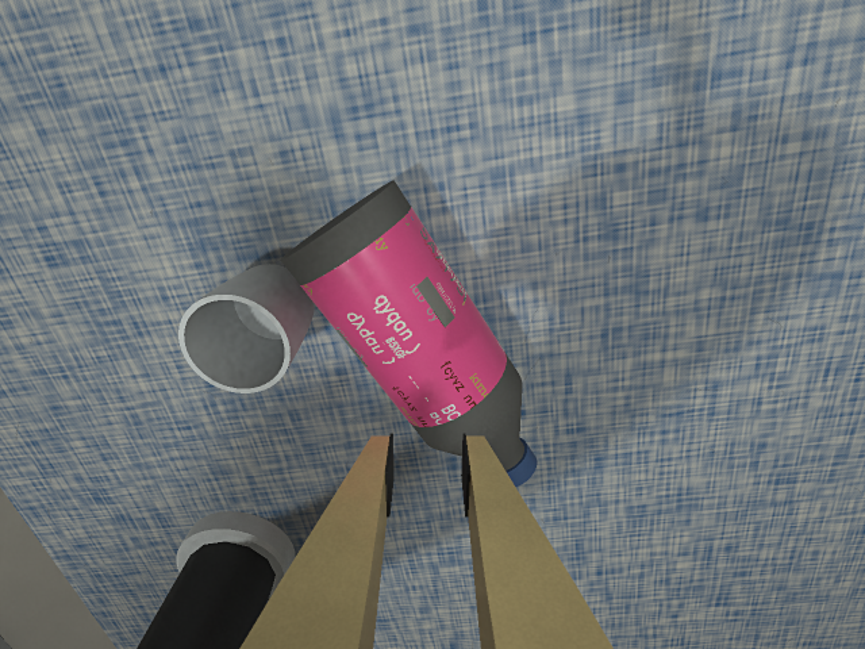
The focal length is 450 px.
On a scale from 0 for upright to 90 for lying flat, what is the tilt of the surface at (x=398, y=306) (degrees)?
74

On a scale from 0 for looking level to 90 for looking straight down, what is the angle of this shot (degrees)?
65

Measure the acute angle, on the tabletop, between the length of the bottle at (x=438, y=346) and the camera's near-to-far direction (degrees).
35

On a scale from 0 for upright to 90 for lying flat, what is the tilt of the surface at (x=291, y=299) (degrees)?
3

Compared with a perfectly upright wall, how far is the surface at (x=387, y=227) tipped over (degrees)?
44

